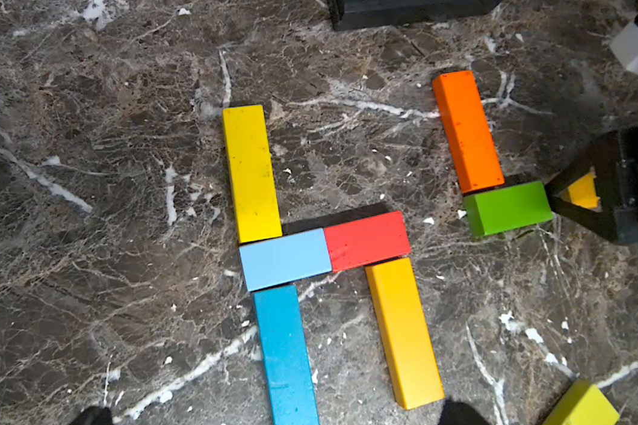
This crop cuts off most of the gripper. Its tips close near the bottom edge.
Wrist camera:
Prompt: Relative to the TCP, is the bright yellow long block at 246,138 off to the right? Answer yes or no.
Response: No.

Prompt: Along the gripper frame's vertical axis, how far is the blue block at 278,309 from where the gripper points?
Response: Down 9.8 cm.

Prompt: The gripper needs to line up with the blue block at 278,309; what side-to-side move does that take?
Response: Right 0.5 cm.

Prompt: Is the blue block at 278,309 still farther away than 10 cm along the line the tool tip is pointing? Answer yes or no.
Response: Yes.

